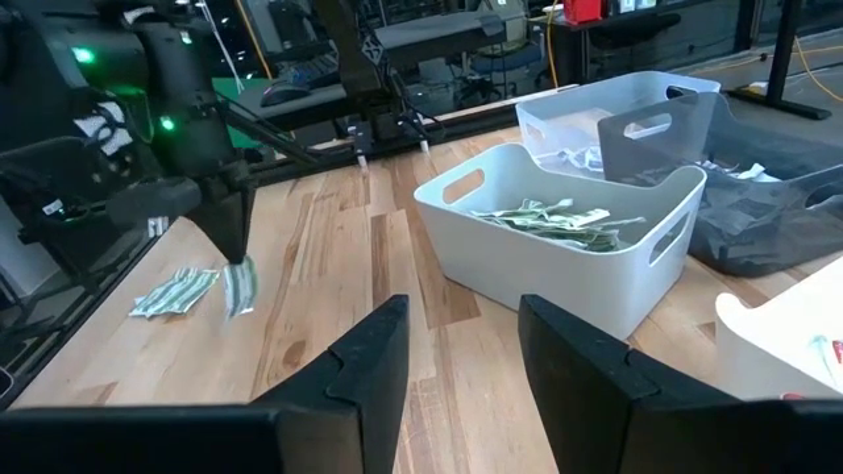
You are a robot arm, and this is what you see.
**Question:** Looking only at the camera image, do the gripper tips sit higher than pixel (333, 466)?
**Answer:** yes

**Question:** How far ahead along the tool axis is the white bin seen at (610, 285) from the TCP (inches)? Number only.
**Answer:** 5.5

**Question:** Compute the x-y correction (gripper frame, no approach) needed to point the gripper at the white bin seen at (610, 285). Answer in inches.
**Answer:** right: 3.9, down: 2.5

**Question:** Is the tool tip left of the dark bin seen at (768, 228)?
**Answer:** yes

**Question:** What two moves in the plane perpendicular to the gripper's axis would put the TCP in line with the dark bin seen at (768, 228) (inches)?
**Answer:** right: 9.5, down: 1.9

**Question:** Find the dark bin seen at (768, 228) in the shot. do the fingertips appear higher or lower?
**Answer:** lower

